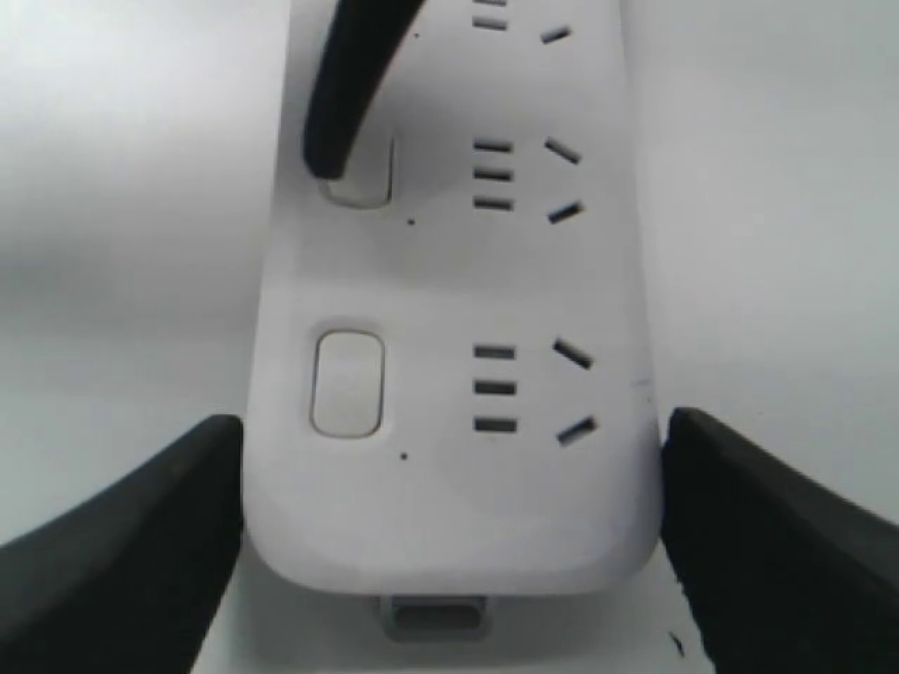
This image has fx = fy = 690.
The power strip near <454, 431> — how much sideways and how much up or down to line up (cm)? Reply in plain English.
In the wrist camera view, aligning the jaws with the power strip near <454, 431> takes a move of 0.0 centimeters left and 1.1 centimeters up.
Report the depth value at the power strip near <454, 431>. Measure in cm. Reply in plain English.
From the viewpoint of this photo, the power strip near <454, 431> is 11.6 centimeters away.
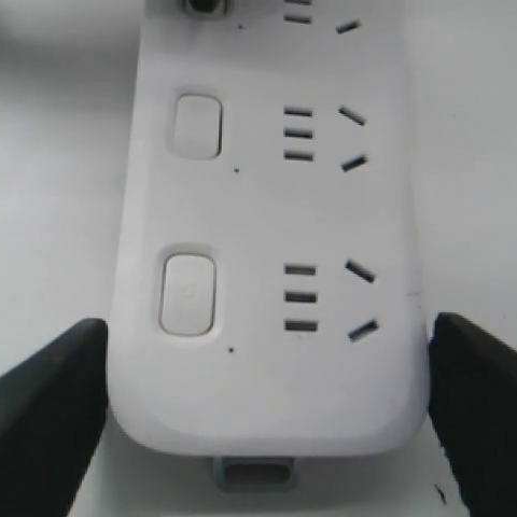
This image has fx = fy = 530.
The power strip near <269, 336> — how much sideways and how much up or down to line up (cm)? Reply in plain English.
In the wrist camera view, aligning the jaws with the power strip near <269, 336> takes a move of 0.0 centimeters left and 1.1 centimeters up.
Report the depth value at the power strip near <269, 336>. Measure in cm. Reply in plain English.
From the viewpoint of this photo, the power strip near <269, 336> is 11.5 centimeters away.
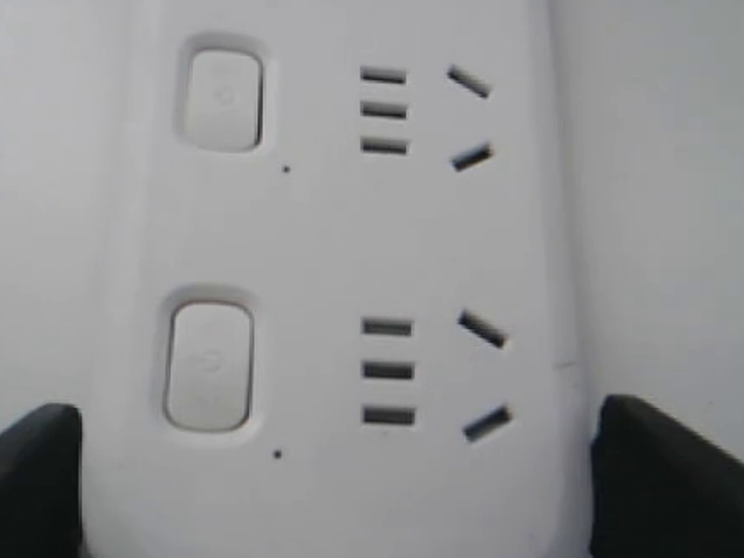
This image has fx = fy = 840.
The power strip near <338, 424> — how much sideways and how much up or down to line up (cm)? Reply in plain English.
In the wrist camera view, aligning the jaws with the power strip near <338, 424> takes a move of 0.0 centimeters left and 1.2 centimeters up.
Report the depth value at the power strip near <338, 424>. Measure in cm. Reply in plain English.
From the viewpoint of this photo, the power strip near <338, 424> is 11.5 centimeters away.
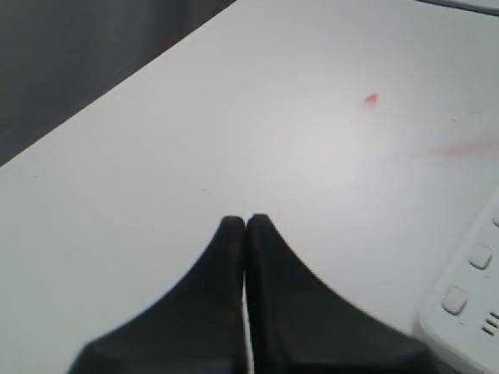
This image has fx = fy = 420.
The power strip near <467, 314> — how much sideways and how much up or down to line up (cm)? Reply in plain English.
In the wrist camera view, aligning the jaws with the power strip near <467, 314> takes a move of 15.3 centimeters right and 13.5 centimeters down.
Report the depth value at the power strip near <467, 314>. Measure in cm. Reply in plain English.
From the viewpoint of this photo, the power strip near <467, 314> is 29.0 centimeters away.
